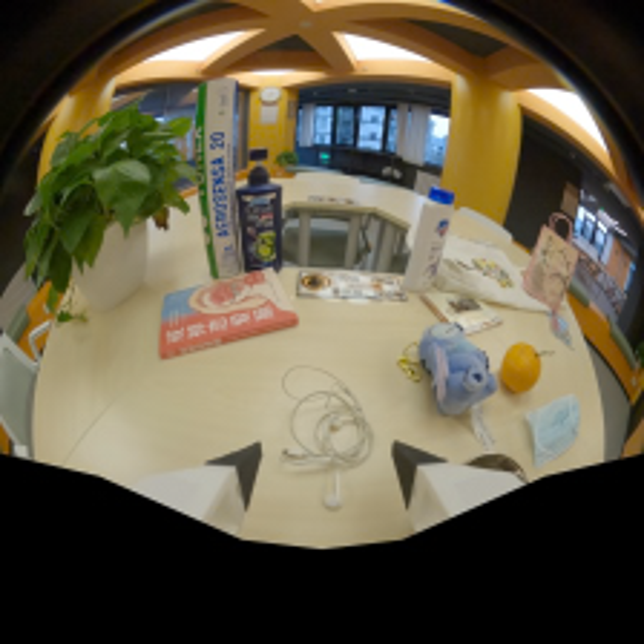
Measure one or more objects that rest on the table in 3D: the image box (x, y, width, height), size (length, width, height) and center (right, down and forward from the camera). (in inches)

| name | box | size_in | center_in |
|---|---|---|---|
| blue plush toy | [420, 322, 77, 92] | [4.5, 3.1, 3.1] | [6.0, 2.4, 10.6] |

